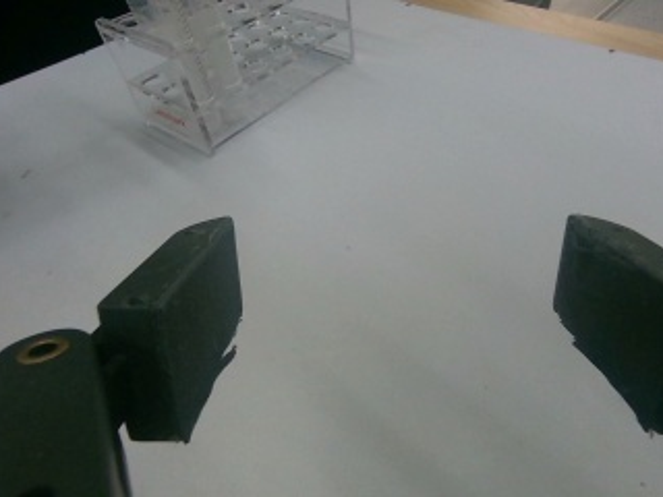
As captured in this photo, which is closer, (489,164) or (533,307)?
(533,307)

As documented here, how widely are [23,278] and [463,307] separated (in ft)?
0.755

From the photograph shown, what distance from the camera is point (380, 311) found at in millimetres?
209

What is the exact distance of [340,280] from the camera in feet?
0.735

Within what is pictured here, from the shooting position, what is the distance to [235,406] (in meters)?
0.188

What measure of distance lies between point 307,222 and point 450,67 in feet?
0.641

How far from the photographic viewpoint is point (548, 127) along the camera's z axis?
0.936ft

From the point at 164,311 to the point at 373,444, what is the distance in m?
0.126

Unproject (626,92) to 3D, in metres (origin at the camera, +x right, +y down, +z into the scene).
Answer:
(0.209, -0.111, 0.301)

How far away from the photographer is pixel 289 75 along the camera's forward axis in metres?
0.358

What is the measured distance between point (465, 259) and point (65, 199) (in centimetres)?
24.7

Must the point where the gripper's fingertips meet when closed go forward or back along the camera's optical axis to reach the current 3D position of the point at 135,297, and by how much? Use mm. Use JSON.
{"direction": "back", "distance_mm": 40}

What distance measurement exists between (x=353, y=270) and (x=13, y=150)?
0.277 m

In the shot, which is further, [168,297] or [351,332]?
[351,332]

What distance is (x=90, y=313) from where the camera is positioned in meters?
0.231

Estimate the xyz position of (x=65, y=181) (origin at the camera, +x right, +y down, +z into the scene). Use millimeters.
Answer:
(-173, -44, 308)

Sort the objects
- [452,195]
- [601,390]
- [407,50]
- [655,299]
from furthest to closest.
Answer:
1. [407,50]
2. [452,195]
3. [601,390]
4. [655,299]

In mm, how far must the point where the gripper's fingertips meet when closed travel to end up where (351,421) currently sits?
90

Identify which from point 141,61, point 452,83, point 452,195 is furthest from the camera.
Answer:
point 452,83

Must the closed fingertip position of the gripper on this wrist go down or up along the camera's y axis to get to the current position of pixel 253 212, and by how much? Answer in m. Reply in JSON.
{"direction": "up", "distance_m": 0.027}

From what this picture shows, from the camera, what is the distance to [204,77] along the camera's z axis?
28.3 centimetres

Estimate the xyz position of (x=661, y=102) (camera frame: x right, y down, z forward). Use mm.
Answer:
(226, -100, 289)

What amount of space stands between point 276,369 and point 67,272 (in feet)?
0.446

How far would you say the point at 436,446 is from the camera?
0.544ft

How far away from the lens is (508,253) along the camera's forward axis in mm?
221

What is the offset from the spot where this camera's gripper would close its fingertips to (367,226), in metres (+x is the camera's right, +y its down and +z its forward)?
(0.003, -0.018, 0.135)

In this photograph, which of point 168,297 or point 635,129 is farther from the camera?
point 635,129
